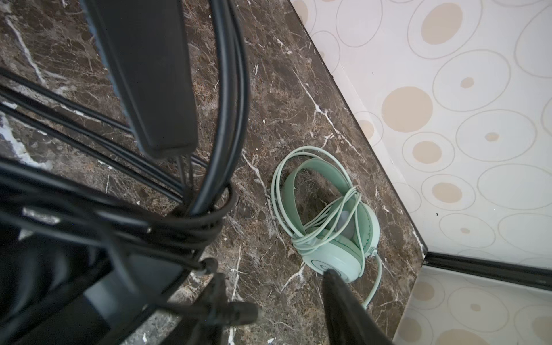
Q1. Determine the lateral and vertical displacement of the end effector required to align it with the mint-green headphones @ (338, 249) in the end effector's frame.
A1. 0.097 m right and 0.143 m down.

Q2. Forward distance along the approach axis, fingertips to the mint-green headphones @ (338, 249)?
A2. 0.147 m.

